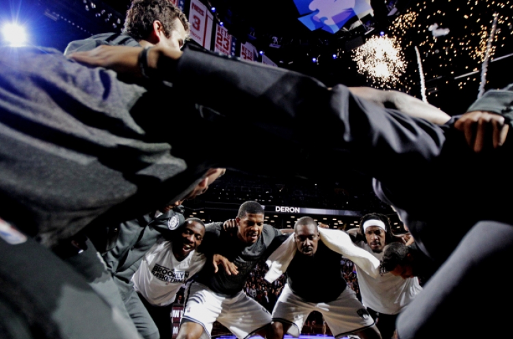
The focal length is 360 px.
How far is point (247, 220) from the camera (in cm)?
254.7
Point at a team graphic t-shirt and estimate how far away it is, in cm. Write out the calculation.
Pixel: (386, 288)
Opposite edges: (356, 266), (407, 305)
Apparent span = √((407 - 356)² + (305 - 266)²) = 64 px
Physical span ≈ 48.3 cm
Distance from the camera = focal length · physical span / apparent span = 360 · 48.3 / 64 = 271.7 cm
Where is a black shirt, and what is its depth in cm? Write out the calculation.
Pixel: (234, 256)
Opposite edges: (201, 283), (271, 226)
Apparent span = √((271 - 201)² + (283 - 226)²) = 90 px
Physical span ≈ 66.8 cm
Distance from the camera = focal length · physical span / apparent span = 360 · 66.8 / 90 = 267.2 cm
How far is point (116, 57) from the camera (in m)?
0.84
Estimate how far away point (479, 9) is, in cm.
396.2
